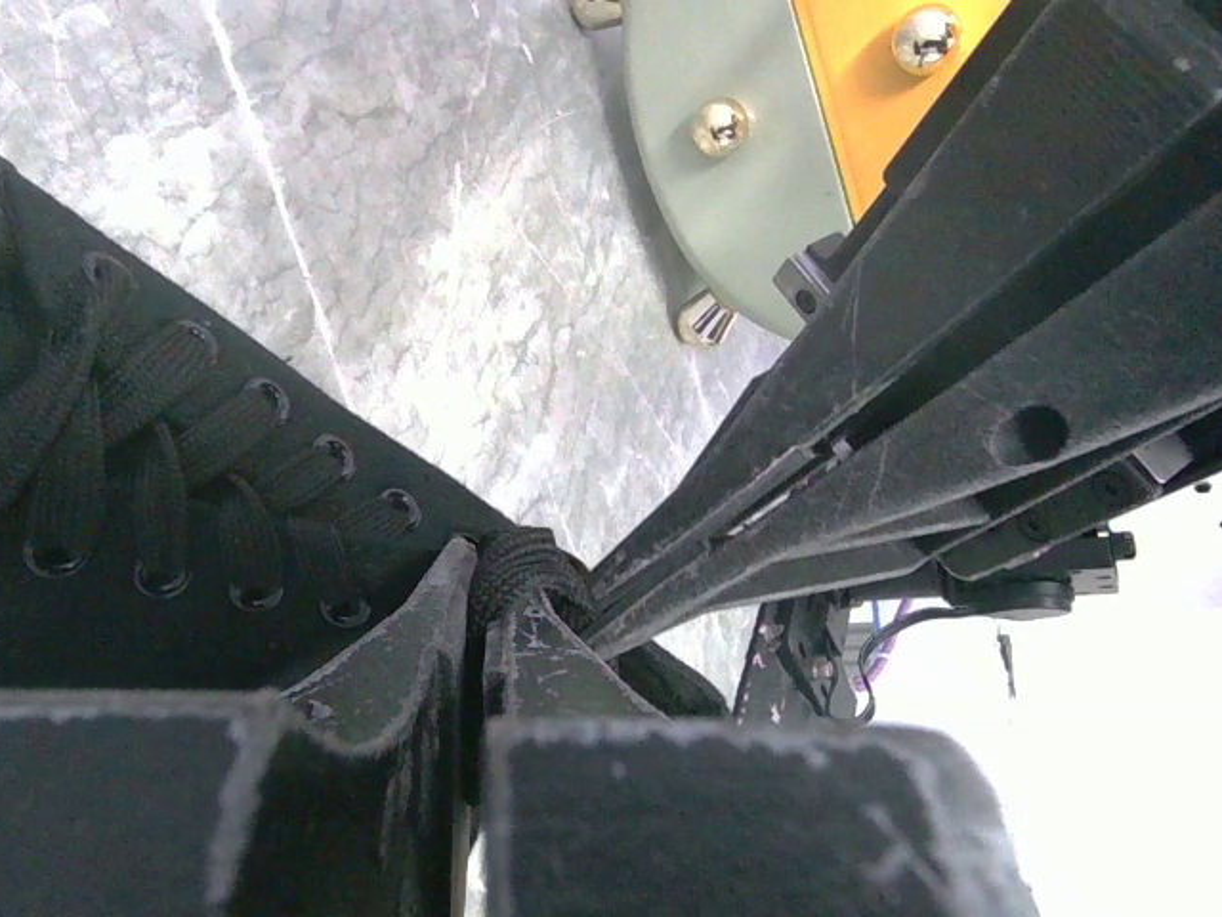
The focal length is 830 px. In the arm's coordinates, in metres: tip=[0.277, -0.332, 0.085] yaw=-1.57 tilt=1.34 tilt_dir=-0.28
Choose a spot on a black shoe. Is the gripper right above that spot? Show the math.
Black shoe: at (56, 497)
Where the gripper would land: (398, 575)
Error right in the image ≈ -0.062 m
Error up in the image ≈ 0.004 m
Image right, in the arm's axes = (cos(yaw), sin(yaw)) = (cos(-1.57), sin(-1.57)) = (0.001, -1.000)
Image up, in the arm's axes = (-sin(yaw), cos(yaw)) = (1.000, 0.001)
Move = error right × image right + error up × image up = -0.062 × (0.001, -1.000) + 0.004 × (1.000, 0.001) = (0.004, 0.062) m
Target = tip + move = (0.277, -0.332) + (0.004, 0.062) = (0.281, -0.270) m
Distance to move = √(0.004² + 0.062²) = 0.062 m
Lined up (within 0.02 m)? 0.062 ≥ 0.02, so no
